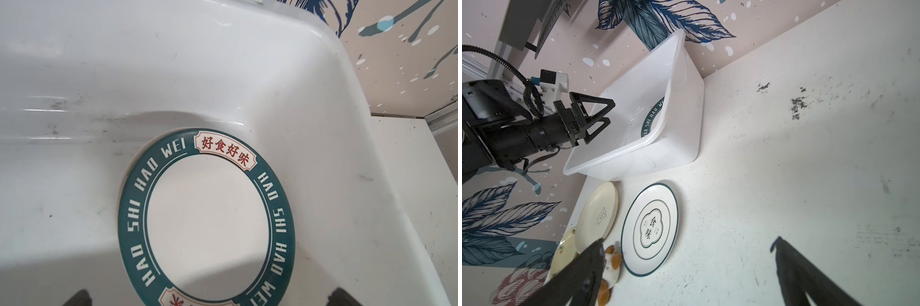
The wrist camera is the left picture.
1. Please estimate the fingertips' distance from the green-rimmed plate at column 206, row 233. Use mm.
130mm
